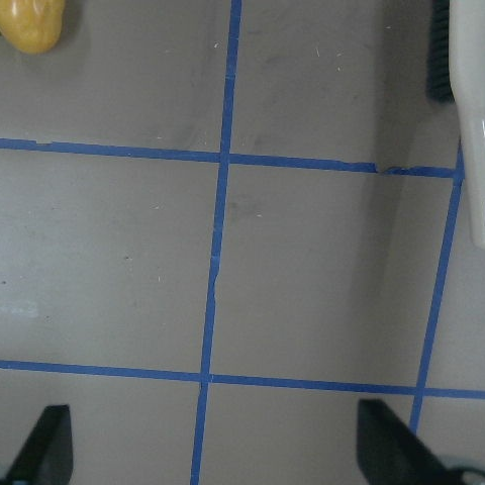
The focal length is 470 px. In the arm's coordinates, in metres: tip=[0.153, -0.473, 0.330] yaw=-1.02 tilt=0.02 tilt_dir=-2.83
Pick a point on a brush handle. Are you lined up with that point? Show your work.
Brush handle: pixel (473, 17)
Where the gripper would land: (191, 260)
Offset right in the picture ≈ 0.238 m
Offset up in the picture ≈ 0.213 m
Picture right, in the arm's axes = (cos(yaw), sin(yaw)) = (cos(-1.02), sin(-1.02)) = (0.523, -0.852)
Picture up, in the arm's axes = (-sin(yaw), cos(yaw)) = (0.852, 0.523)
Move = offset right × picture right + offset up × picture up = 0.238 × (0.523, -0.852) + 0.213 × (0.852, 0.523) = (0.306, -0.091) m
New position = tip + move = (0.153, -0.473) + (0.306, -0.091) = (0.459, -0.564) m
Length of the move = √(0.306² + (-0.091)²) = 0.319 m
Lined up (within 0.02 m)? 0.319 ≥ 0.02, so no
